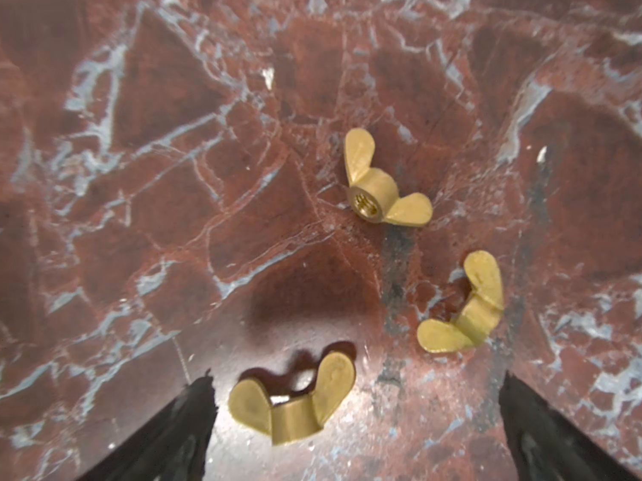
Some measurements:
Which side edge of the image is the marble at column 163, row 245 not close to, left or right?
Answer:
Right.
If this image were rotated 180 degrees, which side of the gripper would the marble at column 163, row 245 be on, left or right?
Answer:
Right.
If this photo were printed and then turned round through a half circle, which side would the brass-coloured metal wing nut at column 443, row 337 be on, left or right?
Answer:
Left.
